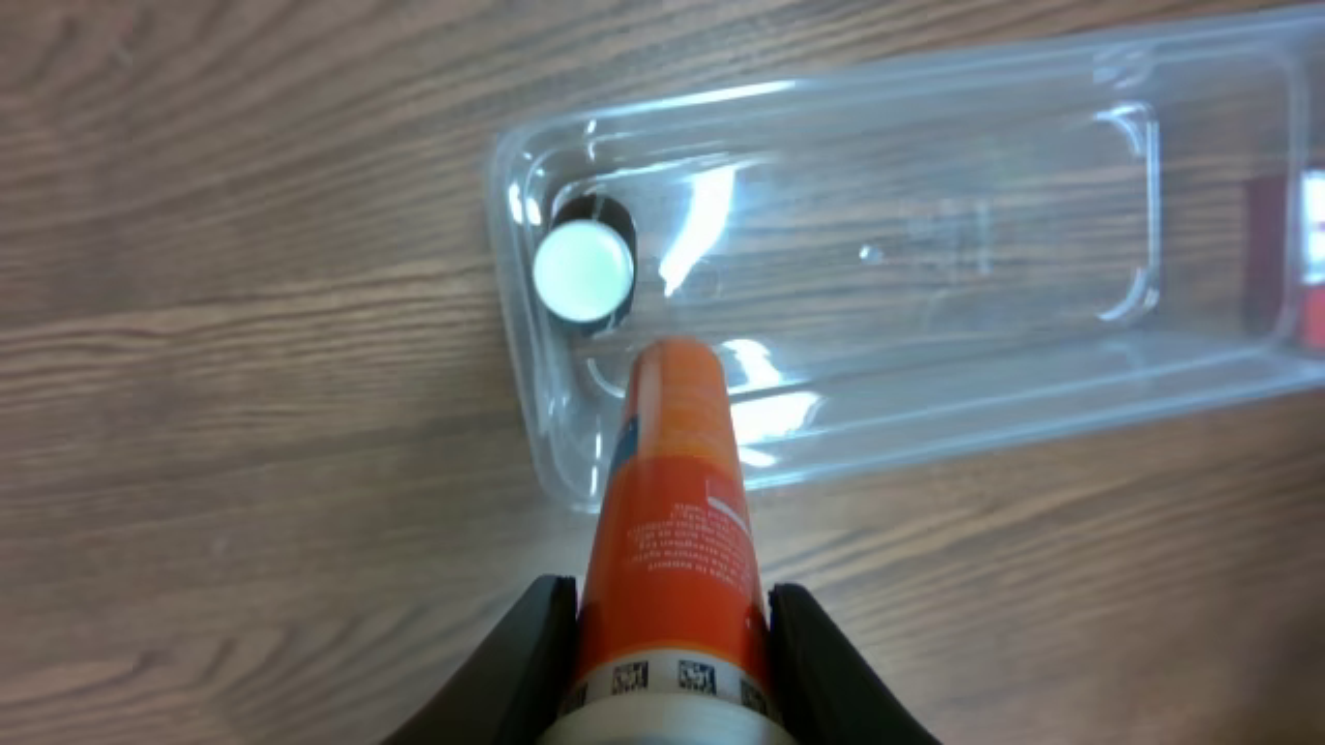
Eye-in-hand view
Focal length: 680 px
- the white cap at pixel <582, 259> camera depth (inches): 7.8
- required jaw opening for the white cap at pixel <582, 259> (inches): 1.1
